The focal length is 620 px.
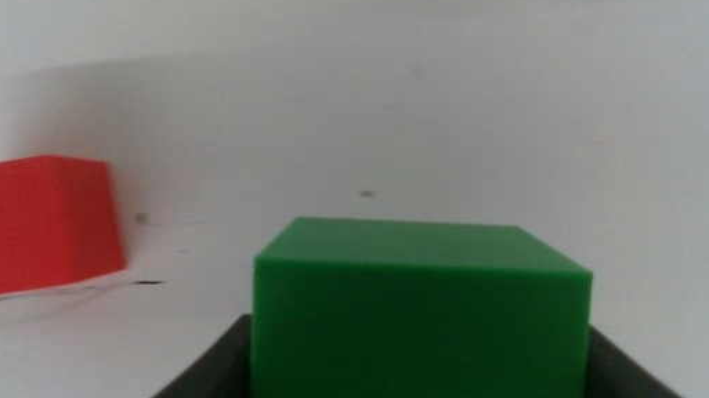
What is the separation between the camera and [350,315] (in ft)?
0.302

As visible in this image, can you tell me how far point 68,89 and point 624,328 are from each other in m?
0.268

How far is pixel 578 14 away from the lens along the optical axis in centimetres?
27.5

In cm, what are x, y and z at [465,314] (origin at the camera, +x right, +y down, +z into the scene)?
(1.6, 1.7, 9.2)

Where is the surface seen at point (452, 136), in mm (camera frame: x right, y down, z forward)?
(43, -28, 276)

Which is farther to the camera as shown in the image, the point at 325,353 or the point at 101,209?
the point at 101,209

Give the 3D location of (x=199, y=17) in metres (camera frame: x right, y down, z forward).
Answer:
(-0.070, -0.082, 0.283)

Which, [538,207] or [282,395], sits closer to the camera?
[282,395]

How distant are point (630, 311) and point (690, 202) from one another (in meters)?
0.054

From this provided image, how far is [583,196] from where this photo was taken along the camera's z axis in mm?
272

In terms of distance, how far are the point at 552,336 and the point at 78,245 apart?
0.677 ft

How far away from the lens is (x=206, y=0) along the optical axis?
0.283 metres

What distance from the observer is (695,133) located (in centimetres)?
27.0

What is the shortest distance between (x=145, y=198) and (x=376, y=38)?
0.126m

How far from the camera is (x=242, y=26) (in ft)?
0.924

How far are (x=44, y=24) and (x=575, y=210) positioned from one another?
0.252m

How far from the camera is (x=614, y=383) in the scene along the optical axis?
90 millimetres

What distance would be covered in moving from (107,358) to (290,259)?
223 mm

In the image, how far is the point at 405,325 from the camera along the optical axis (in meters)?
0.092

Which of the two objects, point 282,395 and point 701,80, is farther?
point 701,80

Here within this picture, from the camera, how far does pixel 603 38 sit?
0.274 m
